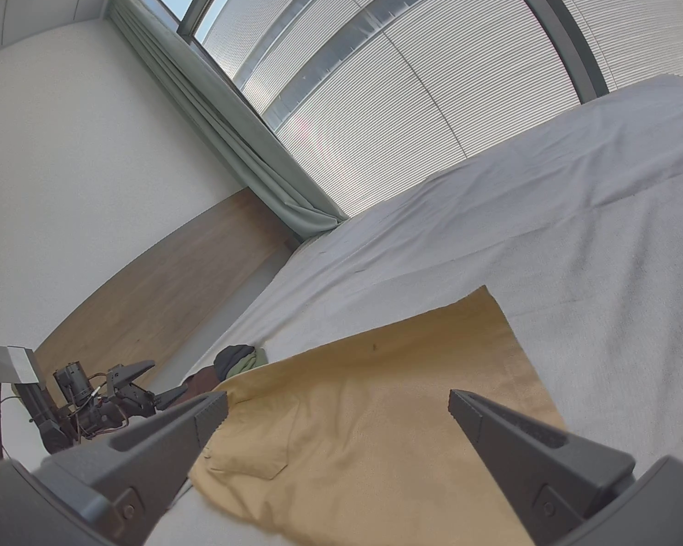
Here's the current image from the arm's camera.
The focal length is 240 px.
The spot at pixel 504,332 is how far from the camera? A rough figure will do. 19 centimetres
How far off is the spot at pixel 402,291 from the spot at pixel 289,210? A rough figure will do. 97 centimetres
Depth ordering question: the spot at pixel 346,225 in front of the spot at pixel 342,367 relative to the camera? Return a boolean. false
Please verify whether the lens is less than 220 centimetres from the spot at pixel 342,80. Return a boolean. true
Can you tell how far the spot at pixel 402,291 is from the camera? A rough figure will do. 40 centimetres
Between the spot at pixel 504,332 and the spot at pixel 342,80, what's the distance? A rough figure will do. 116 centimetres
How far from the camera would you say the spot at pixel 514,87 is? A rough figure will do. 66 centimetres
Range to the spot at pixel 289,210? A rough figure will do. 121 centimetres
